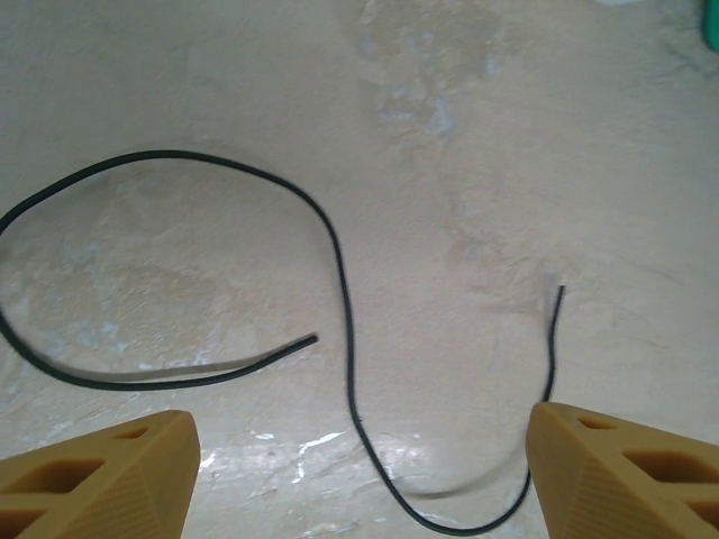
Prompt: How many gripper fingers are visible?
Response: Two gripper fingers are visible.

Prompt: Estimate the distance from the camera to the table at [506, 135]. Answer in inches.
Response: 9.2 inches

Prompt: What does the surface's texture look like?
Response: It has a mottled, stone-like texture with uneven beige and grey patches.

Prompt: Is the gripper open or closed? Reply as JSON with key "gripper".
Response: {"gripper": "open"}

